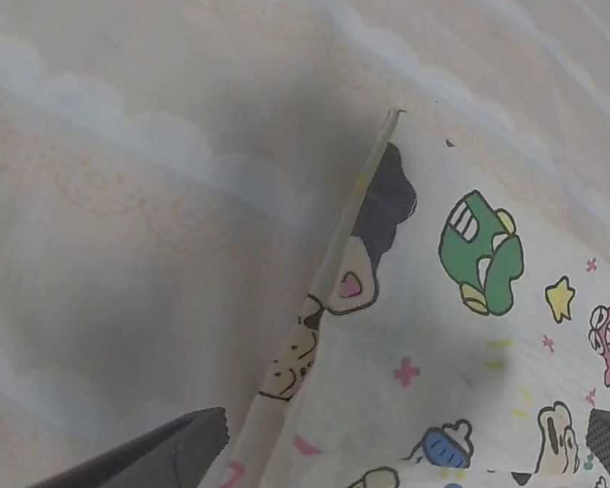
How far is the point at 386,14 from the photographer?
140 millimetres

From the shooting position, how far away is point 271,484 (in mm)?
104

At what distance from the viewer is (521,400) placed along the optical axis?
0.380 feet

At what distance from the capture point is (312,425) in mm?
105

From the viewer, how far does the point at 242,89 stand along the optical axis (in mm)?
120

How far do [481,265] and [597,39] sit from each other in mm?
220

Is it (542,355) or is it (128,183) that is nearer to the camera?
(128,183)

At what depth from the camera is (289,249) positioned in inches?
4.72

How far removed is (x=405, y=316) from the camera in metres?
0.115

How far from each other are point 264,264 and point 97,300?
4.9 centimetres

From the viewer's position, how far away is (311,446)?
104 mm

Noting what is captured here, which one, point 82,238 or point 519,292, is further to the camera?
point 519,292

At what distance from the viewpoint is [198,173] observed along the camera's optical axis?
0.114 m

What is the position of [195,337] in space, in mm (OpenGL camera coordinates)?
(-32, -26, -109)

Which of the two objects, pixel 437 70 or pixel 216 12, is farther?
pixel 437 70

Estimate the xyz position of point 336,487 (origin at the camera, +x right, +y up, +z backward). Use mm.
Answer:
(6, -71, -102)

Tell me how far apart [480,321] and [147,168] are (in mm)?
118

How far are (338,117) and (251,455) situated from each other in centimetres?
11.2

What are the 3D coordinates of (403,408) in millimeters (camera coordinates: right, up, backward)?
(28, -50, -107)

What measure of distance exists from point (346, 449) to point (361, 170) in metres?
0.090

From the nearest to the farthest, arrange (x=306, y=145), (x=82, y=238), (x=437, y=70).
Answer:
(x=82, y=238), (x=306, y=145), (x=437, y=70)

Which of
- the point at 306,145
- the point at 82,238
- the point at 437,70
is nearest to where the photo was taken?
the point at 82,238
